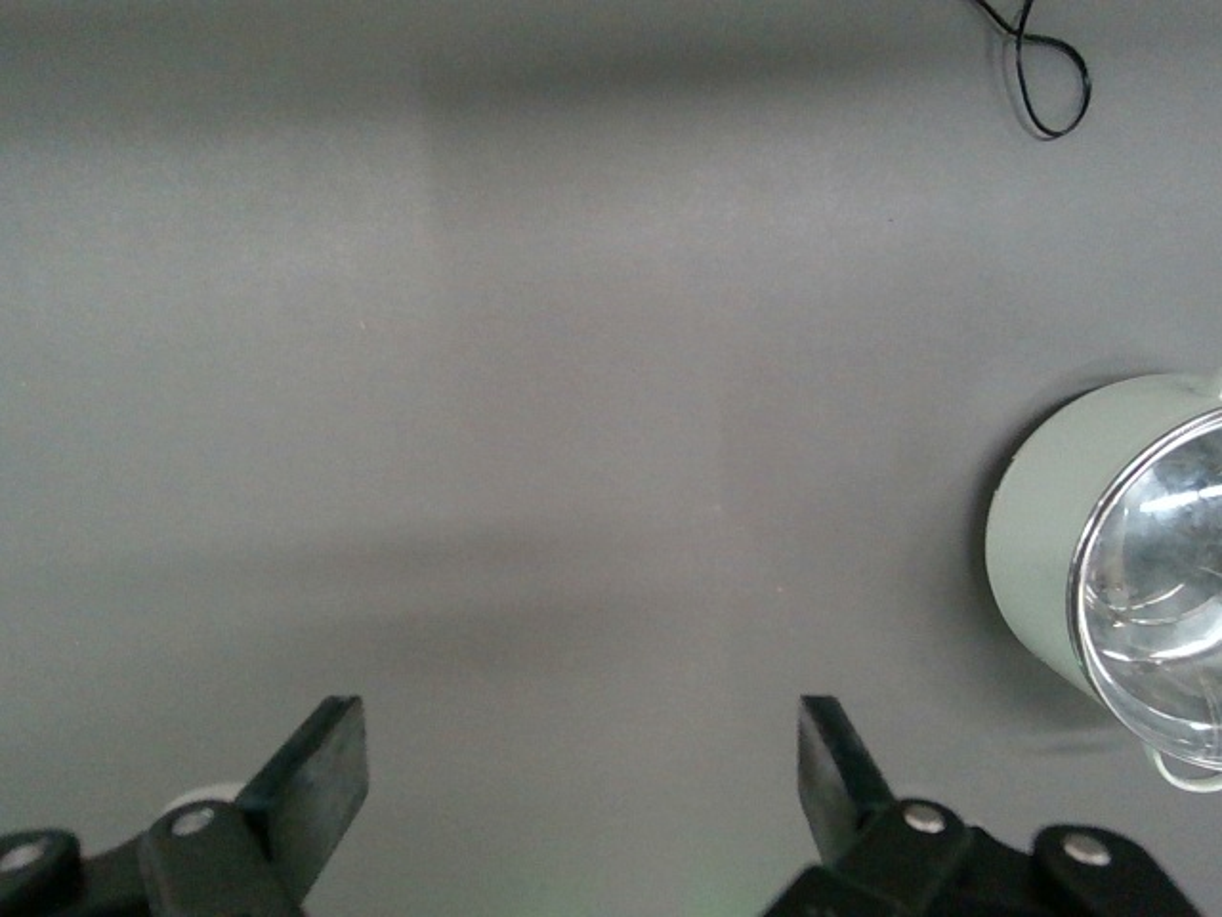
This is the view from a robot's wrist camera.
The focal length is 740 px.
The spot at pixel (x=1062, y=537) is 11 cm above the table.
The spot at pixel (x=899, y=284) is 0 cm above the table.
